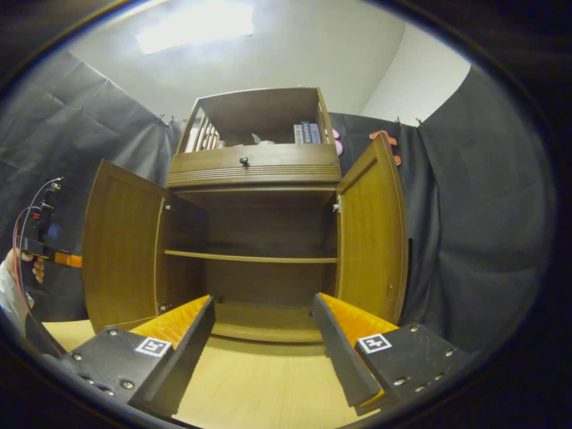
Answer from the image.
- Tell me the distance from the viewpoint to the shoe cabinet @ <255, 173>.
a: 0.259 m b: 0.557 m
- b
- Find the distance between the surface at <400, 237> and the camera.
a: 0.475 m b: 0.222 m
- b
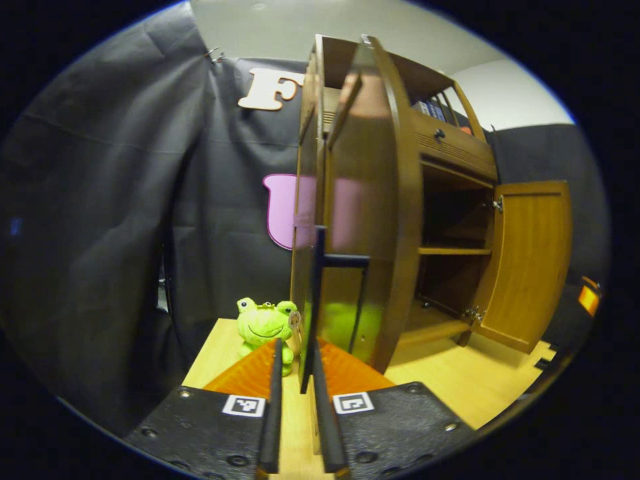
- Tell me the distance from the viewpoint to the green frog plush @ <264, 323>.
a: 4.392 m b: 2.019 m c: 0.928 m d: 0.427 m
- d
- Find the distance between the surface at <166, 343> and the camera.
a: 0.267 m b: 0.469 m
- b
